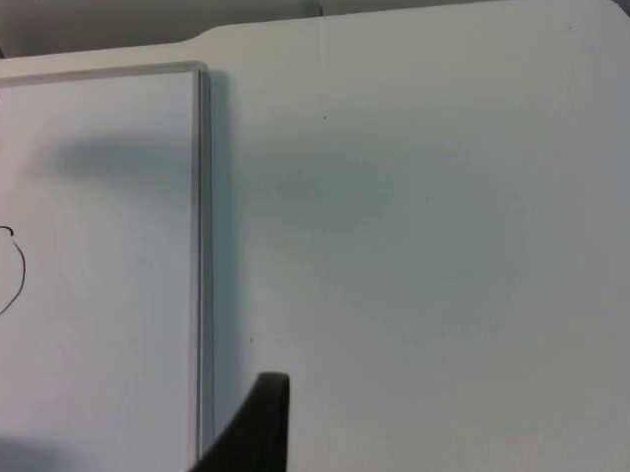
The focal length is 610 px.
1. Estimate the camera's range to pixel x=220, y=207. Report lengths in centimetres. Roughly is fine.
about 52 centimetres
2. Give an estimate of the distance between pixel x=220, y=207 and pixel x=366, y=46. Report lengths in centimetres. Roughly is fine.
about 28 centimetres
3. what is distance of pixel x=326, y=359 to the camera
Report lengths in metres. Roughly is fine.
about 0.42 metres
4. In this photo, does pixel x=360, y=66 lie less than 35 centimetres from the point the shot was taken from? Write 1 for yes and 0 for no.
0
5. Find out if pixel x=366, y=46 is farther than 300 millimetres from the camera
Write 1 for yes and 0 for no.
1
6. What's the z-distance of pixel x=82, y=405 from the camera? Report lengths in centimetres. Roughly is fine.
about 40 centimetres
